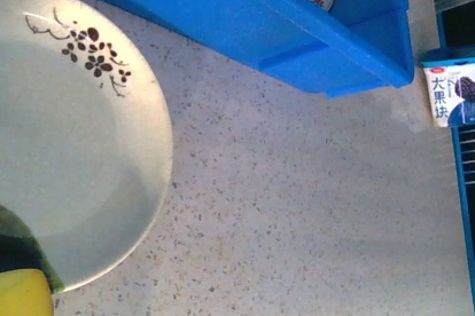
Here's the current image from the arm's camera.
Operator: If the gripper moves 4 inches in the direction it points, is it still short of the cream plate at (23, 134), or not?
(1) No (2) Yes
Robot: (2)
Operator: am i left of the cream plate at (23, 134)
(1) Yes (2) No
Robot: (2)
